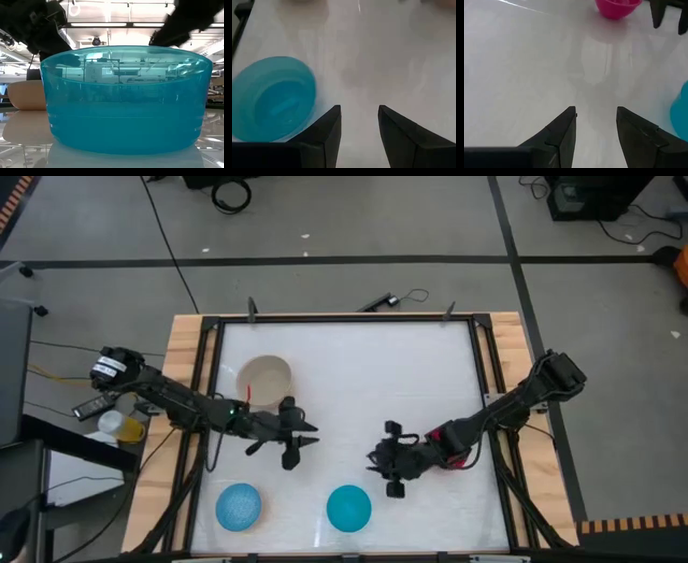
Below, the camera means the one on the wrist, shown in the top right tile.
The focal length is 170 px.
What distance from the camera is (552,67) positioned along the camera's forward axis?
277 millimetres

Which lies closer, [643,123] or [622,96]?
[643,123]

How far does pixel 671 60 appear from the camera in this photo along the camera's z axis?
332 mm

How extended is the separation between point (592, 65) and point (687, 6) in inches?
6.23

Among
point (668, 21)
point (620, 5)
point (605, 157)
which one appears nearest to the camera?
point (605, 157)

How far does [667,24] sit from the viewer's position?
0.424m

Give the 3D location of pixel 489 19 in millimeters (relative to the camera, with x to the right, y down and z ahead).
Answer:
(-170, -126, 333)

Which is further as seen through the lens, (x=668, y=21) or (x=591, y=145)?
(x=668, y=21)

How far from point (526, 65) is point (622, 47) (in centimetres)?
19.3

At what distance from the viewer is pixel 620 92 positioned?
0.862ft

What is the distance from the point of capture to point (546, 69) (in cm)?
27.3

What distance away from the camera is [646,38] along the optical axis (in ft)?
1.218

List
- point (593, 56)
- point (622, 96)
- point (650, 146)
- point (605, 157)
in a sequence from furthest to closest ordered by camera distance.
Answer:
point (593, 56) > point (622, 96) > point (605, 157) > point (650, 146)

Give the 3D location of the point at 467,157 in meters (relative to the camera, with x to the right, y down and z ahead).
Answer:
(-0.023, 0.016, 0.036)

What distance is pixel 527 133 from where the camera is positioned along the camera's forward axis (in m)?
0.204

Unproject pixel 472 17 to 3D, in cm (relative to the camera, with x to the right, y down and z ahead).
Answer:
(-19.9, -12.7, 32.9)

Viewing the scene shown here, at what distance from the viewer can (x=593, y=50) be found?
317 millimetres

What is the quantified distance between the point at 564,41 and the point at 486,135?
0.209 metres

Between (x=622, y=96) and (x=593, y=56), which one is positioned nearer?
(x=622, y=96)

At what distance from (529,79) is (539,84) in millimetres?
17

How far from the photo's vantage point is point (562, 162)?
2.60 inches

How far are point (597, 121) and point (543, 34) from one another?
0.667 feet

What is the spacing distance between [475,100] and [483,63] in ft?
0.221
